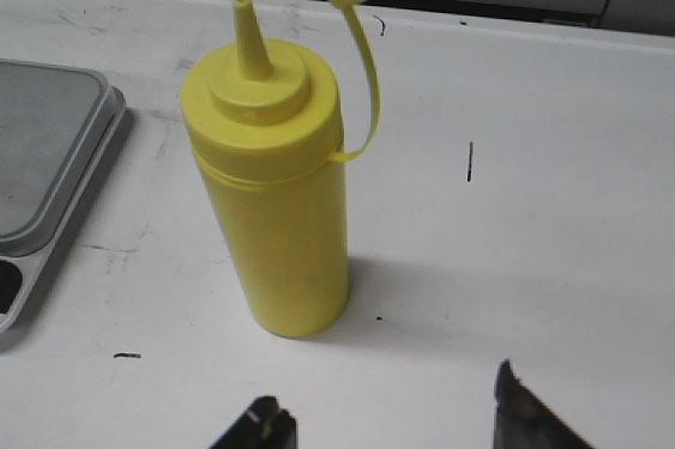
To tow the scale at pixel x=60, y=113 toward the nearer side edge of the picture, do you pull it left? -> Yes.
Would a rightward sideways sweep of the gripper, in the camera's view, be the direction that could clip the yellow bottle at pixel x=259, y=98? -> No.
